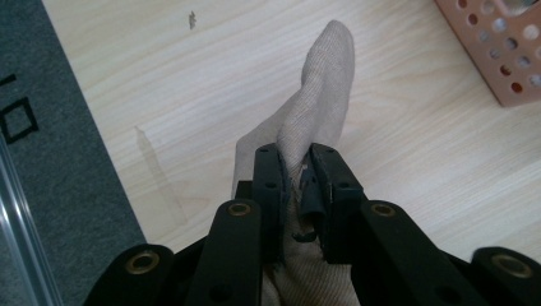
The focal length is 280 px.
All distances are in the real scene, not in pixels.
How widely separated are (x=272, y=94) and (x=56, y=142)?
37.75 inches

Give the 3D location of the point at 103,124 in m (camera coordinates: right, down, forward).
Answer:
(-0.140, -0.024, 0.232)

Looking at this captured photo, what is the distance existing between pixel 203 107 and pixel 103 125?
86 mm

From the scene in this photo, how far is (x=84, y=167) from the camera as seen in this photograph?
34.65 inches

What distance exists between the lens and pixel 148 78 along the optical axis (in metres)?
0.234

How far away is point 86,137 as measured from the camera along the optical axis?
88.8 centimetres

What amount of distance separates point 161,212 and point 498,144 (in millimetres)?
280

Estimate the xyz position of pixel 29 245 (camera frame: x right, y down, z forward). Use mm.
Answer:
(-761, 292, 869)

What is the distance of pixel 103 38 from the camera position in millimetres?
239

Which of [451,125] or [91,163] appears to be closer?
[451,125]

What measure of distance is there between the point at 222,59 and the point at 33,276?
1.043 metres

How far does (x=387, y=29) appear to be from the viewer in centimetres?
23.3

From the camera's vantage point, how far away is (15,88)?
2.991 feet

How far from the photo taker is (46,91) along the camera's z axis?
90.7 cm

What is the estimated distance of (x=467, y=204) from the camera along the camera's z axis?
22.0cm

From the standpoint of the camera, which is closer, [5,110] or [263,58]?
[263,58]
